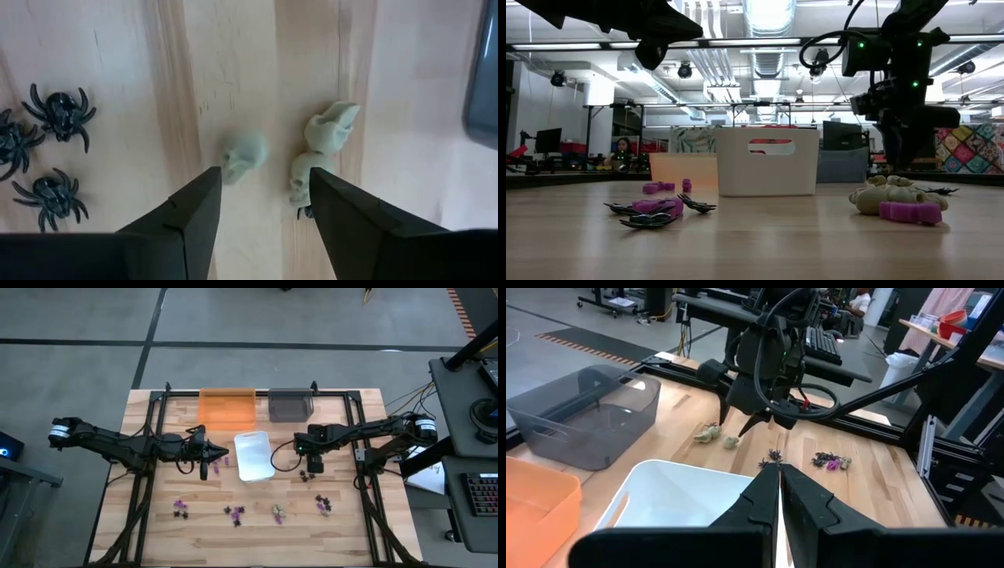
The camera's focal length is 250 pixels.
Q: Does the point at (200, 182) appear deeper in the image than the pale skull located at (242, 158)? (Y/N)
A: N
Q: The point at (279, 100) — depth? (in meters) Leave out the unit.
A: 0.139
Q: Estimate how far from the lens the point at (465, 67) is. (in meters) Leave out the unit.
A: 0.164
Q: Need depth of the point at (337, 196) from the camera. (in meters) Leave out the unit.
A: 0.081
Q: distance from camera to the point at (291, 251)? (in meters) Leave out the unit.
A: 0.165
